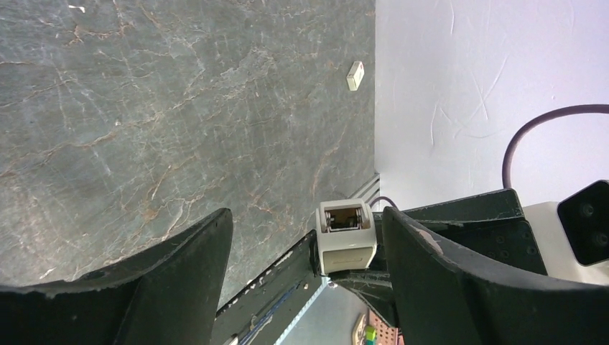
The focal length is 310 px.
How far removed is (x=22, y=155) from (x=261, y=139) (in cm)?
22.8

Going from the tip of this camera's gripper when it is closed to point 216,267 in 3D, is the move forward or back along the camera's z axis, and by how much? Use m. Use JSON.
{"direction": "back", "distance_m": 0.027}

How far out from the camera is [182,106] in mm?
274

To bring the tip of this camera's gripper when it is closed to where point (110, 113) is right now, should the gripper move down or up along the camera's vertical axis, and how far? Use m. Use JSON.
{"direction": "up", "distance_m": 0.061}

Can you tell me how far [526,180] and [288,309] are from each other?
0.589 meters

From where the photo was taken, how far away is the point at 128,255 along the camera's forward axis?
0.794 feet

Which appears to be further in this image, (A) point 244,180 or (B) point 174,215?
(A) point 244,180

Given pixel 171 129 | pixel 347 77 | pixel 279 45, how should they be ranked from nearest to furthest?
pixel 171 129
pixel 279 45
pixel 347 77

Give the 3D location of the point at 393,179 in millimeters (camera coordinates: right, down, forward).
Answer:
(225, 16, 833)

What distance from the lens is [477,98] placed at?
0.692 metres

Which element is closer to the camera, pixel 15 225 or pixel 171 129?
pixel 15 225

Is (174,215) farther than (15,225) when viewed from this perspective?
Yes

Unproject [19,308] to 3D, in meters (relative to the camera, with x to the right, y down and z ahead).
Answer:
(-0.041, 0.019, 0.043)

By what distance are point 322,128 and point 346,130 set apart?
0.111m

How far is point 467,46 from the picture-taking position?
2.213 ft

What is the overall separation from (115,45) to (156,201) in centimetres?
12.2

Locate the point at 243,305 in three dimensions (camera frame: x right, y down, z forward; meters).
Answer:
(-0.080, 0.159, 0.375)

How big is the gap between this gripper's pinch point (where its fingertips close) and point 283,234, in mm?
303

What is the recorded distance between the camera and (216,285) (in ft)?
0.401

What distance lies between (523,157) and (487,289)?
756 mm

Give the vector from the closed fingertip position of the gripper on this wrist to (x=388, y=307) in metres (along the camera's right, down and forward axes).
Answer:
(0.054, 0.070, 0.055)

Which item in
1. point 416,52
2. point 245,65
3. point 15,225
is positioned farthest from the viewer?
point 416,52

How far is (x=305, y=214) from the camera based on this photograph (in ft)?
1.628

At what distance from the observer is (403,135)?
78.8 centimetres

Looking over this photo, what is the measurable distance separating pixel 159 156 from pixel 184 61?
0.284ft

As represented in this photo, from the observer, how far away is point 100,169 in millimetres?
218

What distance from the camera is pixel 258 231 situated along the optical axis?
1.281 feet
